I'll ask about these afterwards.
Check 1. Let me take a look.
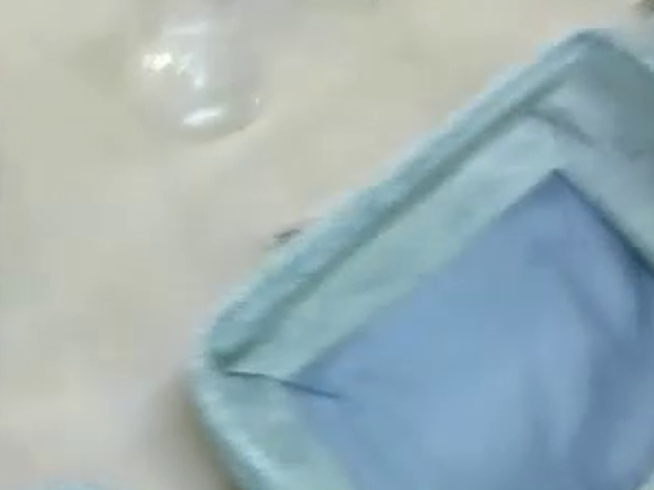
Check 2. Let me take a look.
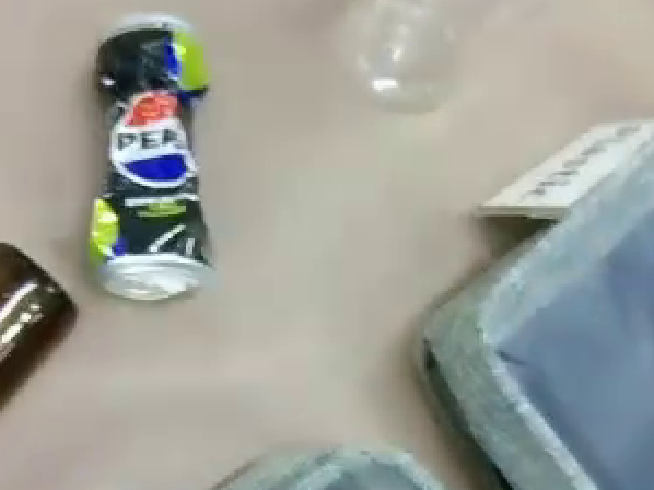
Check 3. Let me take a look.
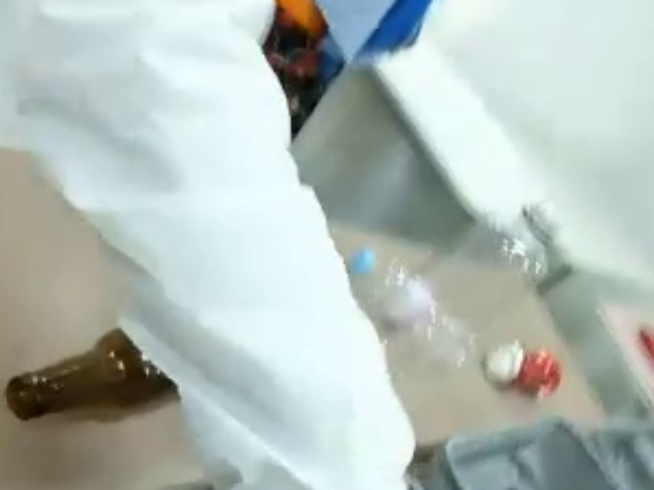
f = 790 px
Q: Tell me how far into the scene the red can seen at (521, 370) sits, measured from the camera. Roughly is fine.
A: Depth: 96 cm.
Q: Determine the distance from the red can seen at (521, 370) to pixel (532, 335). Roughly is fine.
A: My estimate is 24 cm.
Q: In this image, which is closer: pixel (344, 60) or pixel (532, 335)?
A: pixel (532, 335)
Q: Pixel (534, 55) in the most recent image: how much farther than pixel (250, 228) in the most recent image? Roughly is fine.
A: Approximately 258 cm.
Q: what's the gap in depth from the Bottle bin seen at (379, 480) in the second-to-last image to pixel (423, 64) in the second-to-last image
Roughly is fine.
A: Pixel (423, 64) in the second-to-last image is 15 cm farther back.
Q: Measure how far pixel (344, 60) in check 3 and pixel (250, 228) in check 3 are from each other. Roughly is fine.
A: Around 109 cm.
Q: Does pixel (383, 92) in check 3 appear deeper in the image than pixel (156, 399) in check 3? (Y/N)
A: Y.
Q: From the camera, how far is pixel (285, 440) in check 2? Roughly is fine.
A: About 38 cm from the camera.
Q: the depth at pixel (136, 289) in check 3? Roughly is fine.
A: I'd say 36 cm.
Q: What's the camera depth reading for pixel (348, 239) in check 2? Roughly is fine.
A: About 42 cm from the camera.
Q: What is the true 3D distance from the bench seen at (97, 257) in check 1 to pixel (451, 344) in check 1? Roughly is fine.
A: They're about 19 cm apart.
